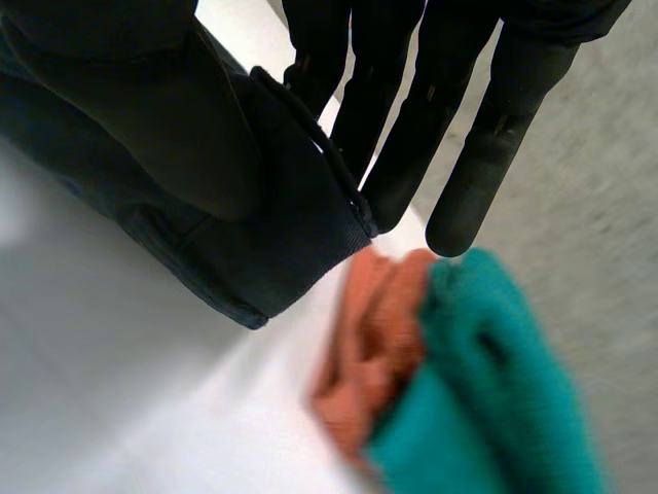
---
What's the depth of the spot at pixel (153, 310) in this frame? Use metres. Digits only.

0.190

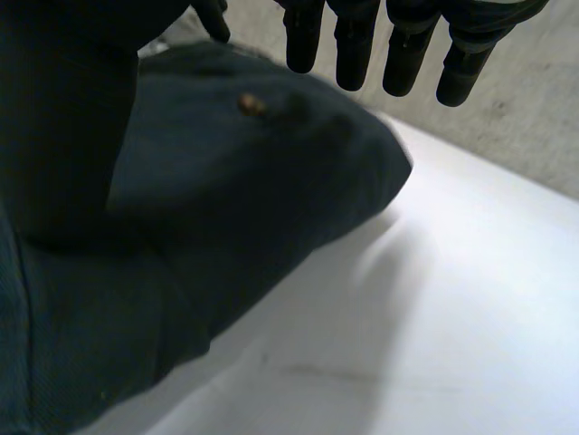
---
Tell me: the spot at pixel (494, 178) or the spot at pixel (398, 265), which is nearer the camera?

spot at pixel (398, 265)

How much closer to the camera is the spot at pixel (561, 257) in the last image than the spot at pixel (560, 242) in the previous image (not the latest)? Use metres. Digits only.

0.289

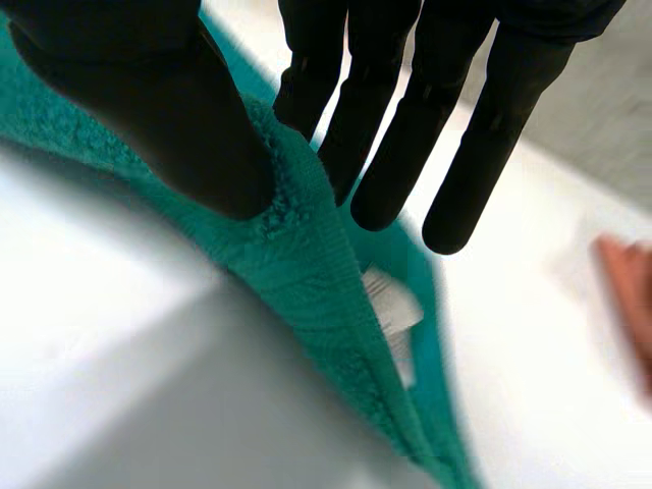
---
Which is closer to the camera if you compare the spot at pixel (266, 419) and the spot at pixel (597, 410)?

spot at pixel (266, 419)

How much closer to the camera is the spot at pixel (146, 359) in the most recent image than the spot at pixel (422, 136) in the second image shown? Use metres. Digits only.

0.407

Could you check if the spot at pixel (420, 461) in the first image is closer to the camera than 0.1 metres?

No.

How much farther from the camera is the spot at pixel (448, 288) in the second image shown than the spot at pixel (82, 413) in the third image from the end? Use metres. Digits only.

0.068

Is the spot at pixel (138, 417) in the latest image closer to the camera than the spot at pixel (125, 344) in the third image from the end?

Yes.

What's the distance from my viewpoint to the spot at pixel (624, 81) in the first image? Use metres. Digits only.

0.498

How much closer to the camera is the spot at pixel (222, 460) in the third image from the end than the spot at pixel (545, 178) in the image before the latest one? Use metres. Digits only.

0.326

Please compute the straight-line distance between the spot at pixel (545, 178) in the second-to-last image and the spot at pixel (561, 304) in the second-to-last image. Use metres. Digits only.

0.344

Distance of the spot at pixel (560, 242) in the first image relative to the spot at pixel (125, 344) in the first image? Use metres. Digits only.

0.601

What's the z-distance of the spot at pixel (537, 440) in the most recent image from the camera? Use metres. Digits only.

0.177

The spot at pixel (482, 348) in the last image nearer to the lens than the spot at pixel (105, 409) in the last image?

No.

